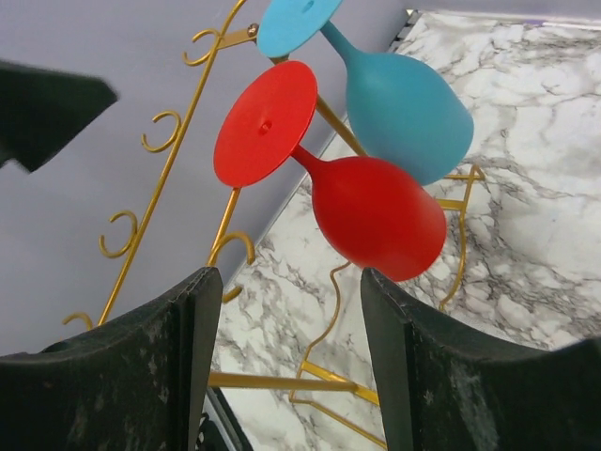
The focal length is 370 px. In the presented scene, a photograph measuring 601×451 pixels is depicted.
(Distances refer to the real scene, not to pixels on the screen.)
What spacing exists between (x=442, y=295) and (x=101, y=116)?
48.1 centimetres

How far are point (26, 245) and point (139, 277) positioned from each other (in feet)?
0.552

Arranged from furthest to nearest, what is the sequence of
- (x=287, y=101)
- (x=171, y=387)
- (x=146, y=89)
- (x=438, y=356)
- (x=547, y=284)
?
1. (x=146, y=89)
2. (x=547, y=284)
3. (x=287, y=101)
4. (x=171, y=387)
5. (x=438, y=356)

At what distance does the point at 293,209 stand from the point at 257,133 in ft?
1.478

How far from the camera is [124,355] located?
7.0 centimetres

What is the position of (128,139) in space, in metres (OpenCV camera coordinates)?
(-0.239, -0.121, 0.498)

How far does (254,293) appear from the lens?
62.8 centimetres

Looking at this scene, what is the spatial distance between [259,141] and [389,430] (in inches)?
5.55

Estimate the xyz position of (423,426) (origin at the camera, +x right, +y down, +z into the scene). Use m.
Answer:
(0.023, 0.039, 0.071)

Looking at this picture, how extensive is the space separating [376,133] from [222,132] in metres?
0.118

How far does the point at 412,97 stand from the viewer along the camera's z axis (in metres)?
0.258

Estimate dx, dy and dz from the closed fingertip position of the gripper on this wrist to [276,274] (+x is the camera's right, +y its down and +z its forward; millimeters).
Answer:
(-39, 58, 463)

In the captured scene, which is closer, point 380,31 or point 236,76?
point 236,76

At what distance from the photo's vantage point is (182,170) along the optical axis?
0.564m

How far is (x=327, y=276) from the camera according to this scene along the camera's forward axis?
0.551m

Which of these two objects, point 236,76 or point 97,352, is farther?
point 236,76

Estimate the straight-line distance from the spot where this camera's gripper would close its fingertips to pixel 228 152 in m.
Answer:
0.088

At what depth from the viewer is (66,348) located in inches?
2.79

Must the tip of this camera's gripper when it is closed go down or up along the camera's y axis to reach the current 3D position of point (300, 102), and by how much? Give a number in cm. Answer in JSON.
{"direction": "up", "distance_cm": 8.0}

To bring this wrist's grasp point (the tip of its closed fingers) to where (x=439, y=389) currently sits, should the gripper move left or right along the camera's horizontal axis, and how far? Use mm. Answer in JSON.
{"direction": "right", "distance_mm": 29}

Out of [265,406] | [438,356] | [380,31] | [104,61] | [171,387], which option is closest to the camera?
[438,356]

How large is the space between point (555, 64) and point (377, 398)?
1.538 feet

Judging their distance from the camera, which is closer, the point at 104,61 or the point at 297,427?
the point at 104,61

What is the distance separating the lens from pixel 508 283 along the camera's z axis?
0.403m

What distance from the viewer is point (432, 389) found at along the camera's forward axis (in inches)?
2.55

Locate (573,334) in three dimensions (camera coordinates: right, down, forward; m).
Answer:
(0.263, 0.103, 0.354)

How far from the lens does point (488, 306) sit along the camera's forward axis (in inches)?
16.00
